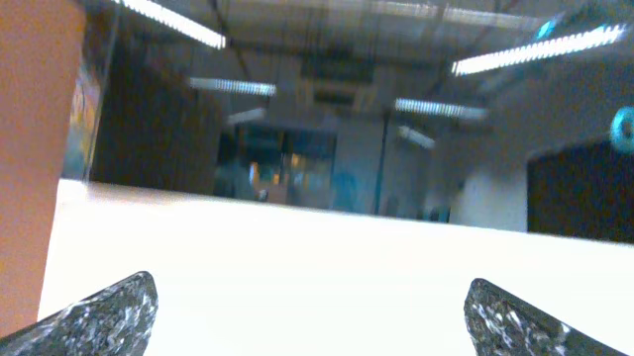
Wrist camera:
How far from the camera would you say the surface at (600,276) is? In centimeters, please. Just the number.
64
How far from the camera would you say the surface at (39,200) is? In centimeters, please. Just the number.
64
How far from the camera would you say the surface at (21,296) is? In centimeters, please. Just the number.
62
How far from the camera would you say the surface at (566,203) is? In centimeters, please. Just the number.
93
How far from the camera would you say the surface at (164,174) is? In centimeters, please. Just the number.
100
